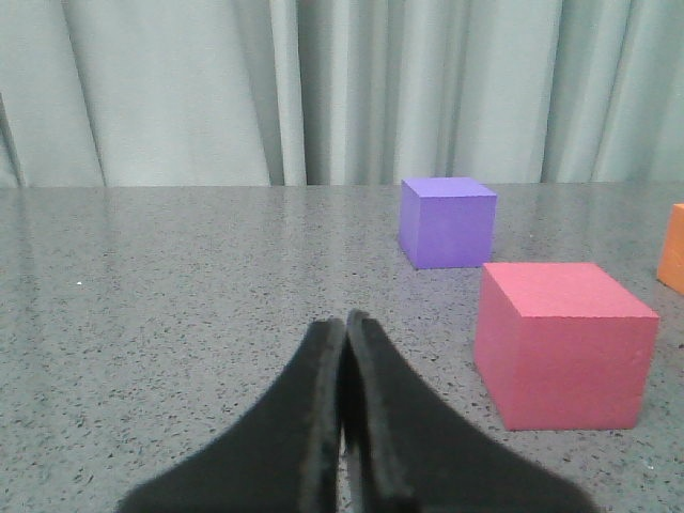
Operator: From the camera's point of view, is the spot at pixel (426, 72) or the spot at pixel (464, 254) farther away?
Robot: the spot at pixel (426, 72)
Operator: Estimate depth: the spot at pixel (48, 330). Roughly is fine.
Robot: 319 millimeters
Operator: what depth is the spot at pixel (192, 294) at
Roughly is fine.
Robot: 368 millimeters
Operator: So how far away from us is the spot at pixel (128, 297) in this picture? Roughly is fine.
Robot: 362 millimeters
